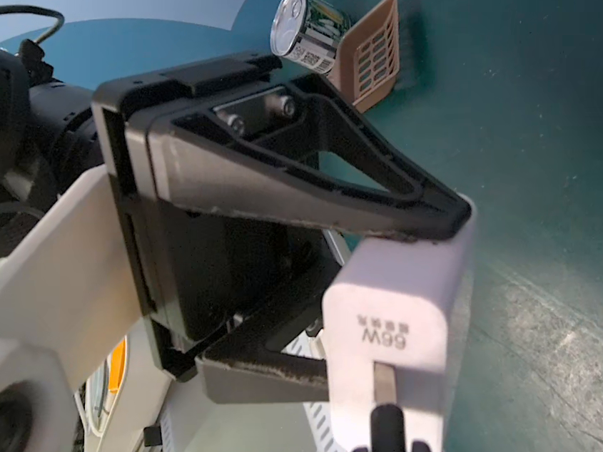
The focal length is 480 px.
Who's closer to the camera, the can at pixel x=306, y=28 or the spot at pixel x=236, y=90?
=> the spot at pixel x=236, y=90
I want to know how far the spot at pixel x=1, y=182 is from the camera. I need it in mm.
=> 211 millimetres
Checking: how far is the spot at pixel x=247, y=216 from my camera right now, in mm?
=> 138 millimetres
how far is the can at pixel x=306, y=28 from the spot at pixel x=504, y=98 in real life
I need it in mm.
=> 255 millimetres
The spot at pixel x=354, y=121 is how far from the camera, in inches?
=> 6.1 inches
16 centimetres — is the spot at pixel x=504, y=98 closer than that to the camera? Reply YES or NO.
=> NO
